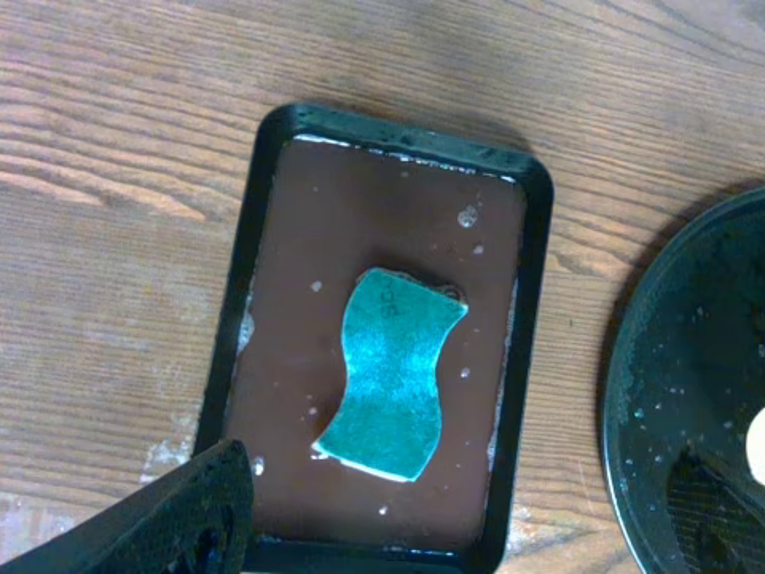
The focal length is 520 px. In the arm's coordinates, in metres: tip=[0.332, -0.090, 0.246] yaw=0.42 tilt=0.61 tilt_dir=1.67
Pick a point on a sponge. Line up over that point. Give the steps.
Sponge: at (391, 372)
Spot straight below the gripper: (374, 385)
Gap right in the picture ≈ 0.009 m
Gap up in the picture ≈ 0.008 m
Picture right, in the arm's axes = (cos(yaw), sin(yaw)) = (cos(0.42), sin(0.42)) = (0.913, 0.408)
Picture up, in the arm's axes = (-sin(yaw), cos(yaw)) = (-0.408, 0.913)
Move = gap right × picture right + gap up × picture up = 0.009 × (0.913, 0.408) + 0.008 × (-0.408, 0.913) = (0.005, 0.011) m
Target = tip + move = (0.332, -0.090) + (0.005, 0.011) = (0.337, -0.079) m
Length of the move = √(0.005² + 0.011²) = 0.012 m
Lined up before the move (within 0.02 m)? 0.012 < 0.02, so yes
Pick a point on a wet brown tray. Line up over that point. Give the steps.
Wet brown tray: at (292, 239)
Spot straight below the gripper: (374, 385)
Gap right in the picture ≈ -0.055 m
Gap up in the picture ≈ 0.092 m
Picture right, in the arm's axes = (cos(yaw), sin(yaw)) = (cos(0.42), sin(0.42)) = (0.913, 0.408)
Picture up, in the arm's axes = (-sin(yaw), cos(yaw)) = (-0.408, 0.913)
Move = gap right × picture right + gap up × picture up = -0.055 × (0.913, 0.408) + 0.092 × (-0.408, 0.913) = (-0.088, 0.062) m
Target = tip + move = (0.332, -0.090) + (-0.088, 0.062) = (0.244, -0.028) m
Length of the move = √((-0.088)² + 0.062²) = 0.108 m
Lined up before the move (within 0.02 m)? 0.108 ≥ 0.02, so no
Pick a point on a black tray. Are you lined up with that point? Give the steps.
Black tray: at (666, 367)
Spot straight below the gripper: (374, 385)
Gap right in the picture ≈ 0.213 m
Gap up in the picture ≈ 0.011 m
Picture right, in the arm's axes = (cos(yaw), sin(yaw)) = (cos(0.42), sin(0.42)) = (0.913, 0.408)
Picture up, in the arm's axes = (-sin(yaw), cos(yaw)) = (-0.408, 0.913)
Move = gap right × picture right + gap up × picture up = 0.213 × (0.913, 0.408) + 0.011 × (-0.408, 0.913) = (0.190, 0.097) m
Target = tip + move = (0.332, -0.090) + (0.190, 0.097) = (0.522, 0.007) m
Length of the move = √(0.190² + 0.097²) = 0.213 m
Lined up (within 0.02 m)? 0.213 ≥ 0.02, so no
